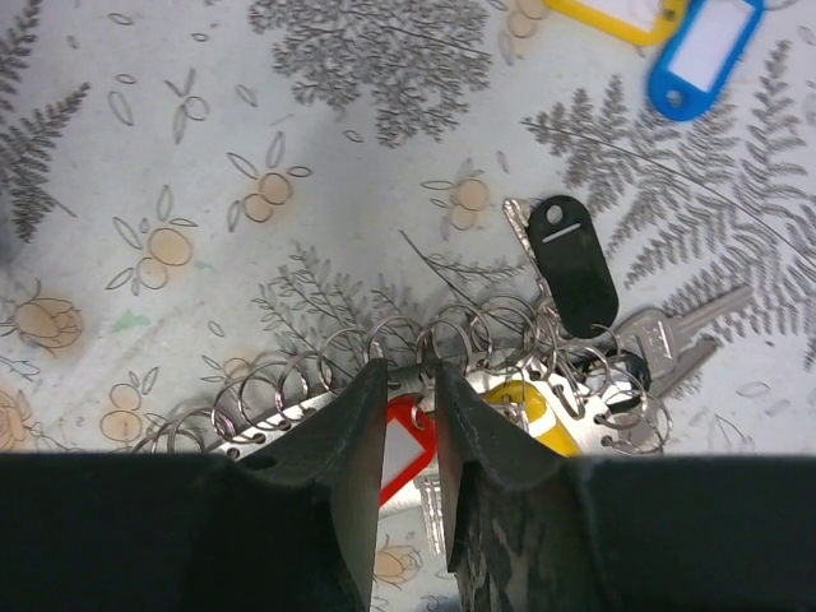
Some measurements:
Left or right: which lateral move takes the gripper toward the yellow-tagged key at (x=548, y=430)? right
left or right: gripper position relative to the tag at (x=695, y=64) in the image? left
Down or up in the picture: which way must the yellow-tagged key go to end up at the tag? up
